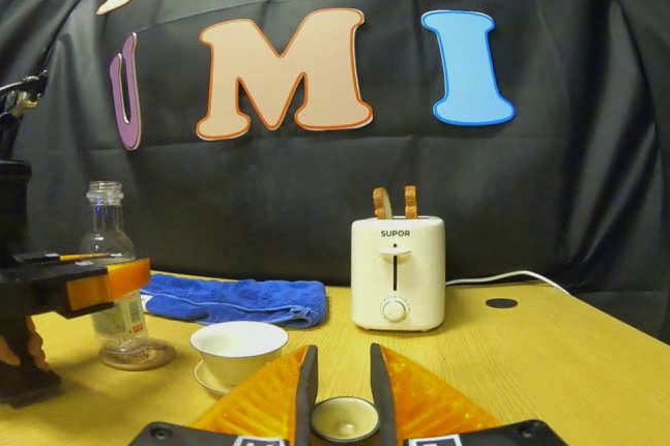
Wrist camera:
After swapping the positions of the white teacup seen at (238,346) and the bottle seen at (119,323) in an editor, which side of the bottle seen at (119,323) is the white teacup seen at (238,346) on, right or left? left
Suppose the bottle seen at (119,323) were placed in the white toaster seen at (400,268)'s spot. Would it appear smaller in the camera image than it does now? yes
Working up from the photo's lower edge, would the white teacup seen at (238,346) be met later than the white toaster seen at (400,268)? no
When swapping the bottle seen at (119,323) and the white toaster seen at (400,268), which object travels toward the left of the frame: the bottle seen at (119,323) or the white toaster seen at (400,268)? the white toaster
